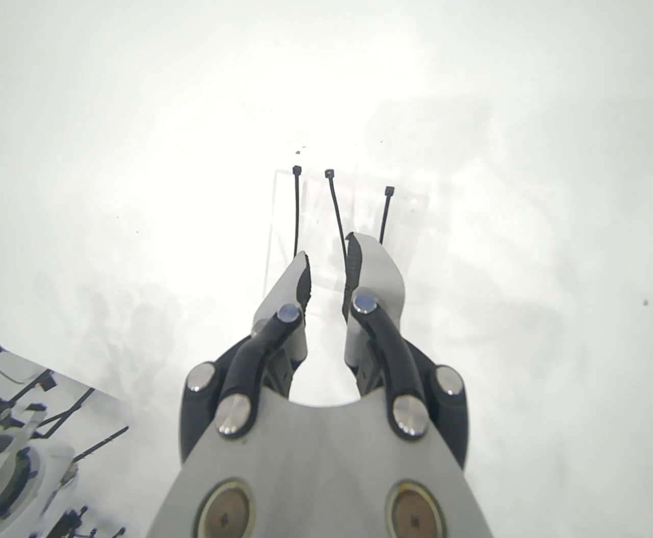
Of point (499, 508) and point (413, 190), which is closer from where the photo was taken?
point (413, 190)

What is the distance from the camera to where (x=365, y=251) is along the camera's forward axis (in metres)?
0.111

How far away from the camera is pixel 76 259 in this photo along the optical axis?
28.2 cm

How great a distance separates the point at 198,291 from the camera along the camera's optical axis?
0.789 feet

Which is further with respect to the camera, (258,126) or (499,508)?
(499,508)

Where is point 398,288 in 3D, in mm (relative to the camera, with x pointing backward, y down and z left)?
(-97, 13, -30)

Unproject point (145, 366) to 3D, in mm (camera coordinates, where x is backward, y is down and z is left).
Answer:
(-303, 145, 245)

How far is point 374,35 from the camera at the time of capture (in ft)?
0.447

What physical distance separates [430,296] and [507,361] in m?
0.077

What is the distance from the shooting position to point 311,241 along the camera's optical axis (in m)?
0.189

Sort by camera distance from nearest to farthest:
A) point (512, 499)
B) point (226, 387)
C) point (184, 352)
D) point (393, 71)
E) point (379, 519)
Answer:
point (379, 519), point (226, 387), point (393, 71), point (512, 499), point (184, 352)

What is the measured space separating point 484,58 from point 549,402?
242 millimetres

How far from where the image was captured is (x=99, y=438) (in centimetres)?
187.5

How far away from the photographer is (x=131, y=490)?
2038 millimetres

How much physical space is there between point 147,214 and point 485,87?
29.5 centimetres

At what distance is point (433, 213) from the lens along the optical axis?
0.160 m

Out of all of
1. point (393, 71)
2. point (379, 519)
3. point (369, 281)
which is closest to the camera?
point (379, 519)

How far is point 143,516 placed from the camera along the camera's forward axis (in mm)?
2151

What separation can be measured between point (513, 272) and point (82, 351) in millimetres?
543

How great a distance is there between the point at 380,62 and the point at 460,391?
0.573 ft

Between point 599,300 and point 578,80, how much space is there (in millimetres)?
133

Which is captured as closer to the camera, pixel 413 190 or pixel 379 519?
pixel 379 519

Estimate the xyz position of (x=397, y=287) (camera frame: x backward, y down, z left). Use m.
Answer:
(-0.097, 0.013, -0.029)
